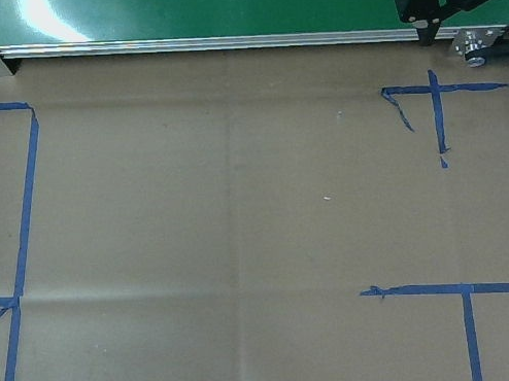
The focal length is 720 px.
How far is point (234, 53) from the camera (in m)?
0.909
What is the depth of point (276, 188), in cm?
83.4
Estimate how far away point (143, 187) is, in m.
0.841
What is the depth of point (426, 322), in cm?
76.7
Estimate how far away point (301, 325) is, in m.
0.771
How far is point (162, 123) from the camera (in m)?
0.871
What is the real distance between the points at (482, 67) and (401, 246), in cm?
24.7
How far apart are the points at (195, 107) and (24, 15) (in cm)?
23.4
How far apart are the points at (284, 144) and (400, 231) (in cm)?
16.5
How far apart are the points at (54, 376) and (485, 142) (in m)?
0.551
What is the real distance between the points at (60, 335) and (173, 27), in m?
0.367
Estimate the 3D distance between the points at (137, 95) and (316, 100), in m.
0.221
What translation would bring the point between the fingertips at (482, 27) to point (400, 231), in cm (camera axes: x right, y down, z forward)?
0.1, 20.0, 25.4
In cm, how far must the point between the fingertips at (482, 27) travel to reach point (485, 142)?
32.8
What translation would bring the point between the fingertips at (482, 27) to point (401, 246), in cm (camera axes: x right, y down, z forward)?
0.1, 21.6, 24.7
